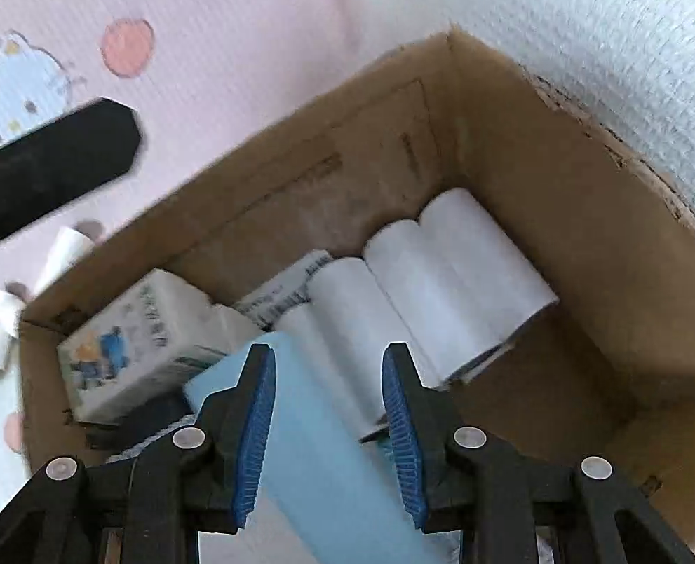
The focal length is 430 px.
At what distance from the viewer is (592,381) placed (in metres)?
0.28

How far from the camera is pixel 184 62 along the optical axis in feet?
1.44

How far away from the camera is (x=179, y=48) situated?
428 mm

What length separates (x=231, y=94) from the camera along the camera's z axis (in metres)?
0.47

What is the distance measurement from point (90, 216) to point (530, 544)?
556mm

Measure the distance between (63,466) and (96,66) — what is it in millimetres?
573

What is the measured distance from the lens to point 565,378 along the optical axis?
0.933 ft

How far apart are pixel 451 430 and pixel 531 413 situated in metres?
0.23

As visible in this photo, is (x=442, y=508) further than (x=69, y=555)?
Yes

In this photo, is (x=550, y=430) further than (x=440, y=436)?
Yes

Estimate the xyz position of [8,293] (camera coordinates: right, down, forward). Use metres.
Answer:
(-0.451, 0.028, 0.449)

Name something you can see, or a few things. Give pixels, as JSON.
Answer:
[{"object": "light blue box", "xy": [344, 504]}, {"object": "open cardboard box", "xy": [604, 225]}]

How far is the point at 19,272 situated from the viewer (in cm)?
46.3

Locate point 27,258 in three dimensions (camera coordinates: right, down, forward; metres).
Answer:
(-0.434, -0.021, 0.471)

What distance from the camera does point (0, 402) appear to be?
391mm

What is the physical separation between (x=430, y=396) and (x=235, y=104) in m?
0.47

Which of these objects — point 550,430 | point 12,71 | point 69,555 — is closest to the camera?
point 69,555

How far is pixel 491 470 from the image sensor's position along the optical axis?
71mm
